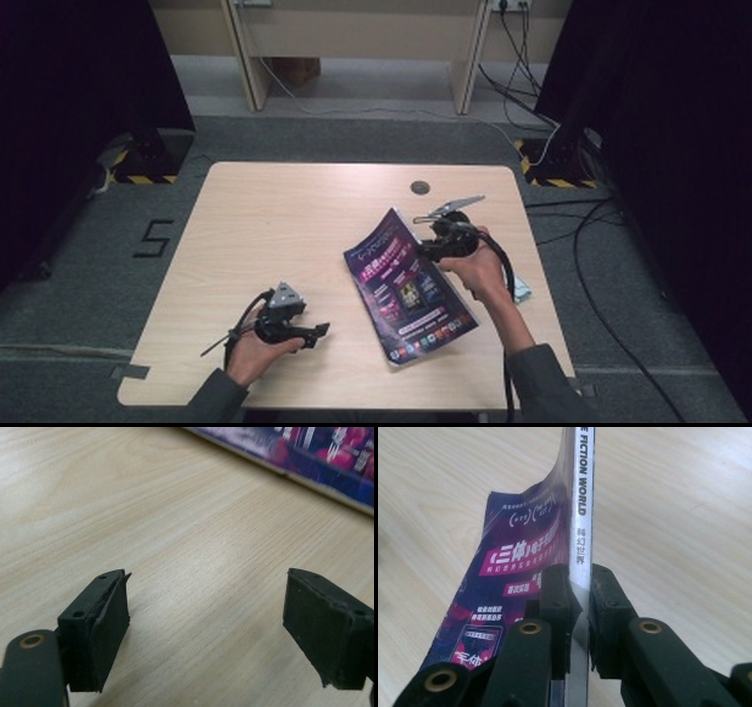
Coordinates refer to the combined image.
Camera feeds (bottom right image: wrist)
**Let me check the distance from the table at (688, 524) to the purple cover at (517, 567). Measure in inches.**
about 6.3 in

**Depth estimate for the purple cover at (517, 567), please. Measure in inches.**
about 8.9 in

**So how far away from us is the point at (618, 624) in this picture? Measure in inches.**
about 3.0 in

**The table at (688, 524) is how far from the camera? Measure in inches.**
about 9.7 in

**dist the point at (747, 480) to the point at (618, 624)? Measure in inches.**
about 10.4 in

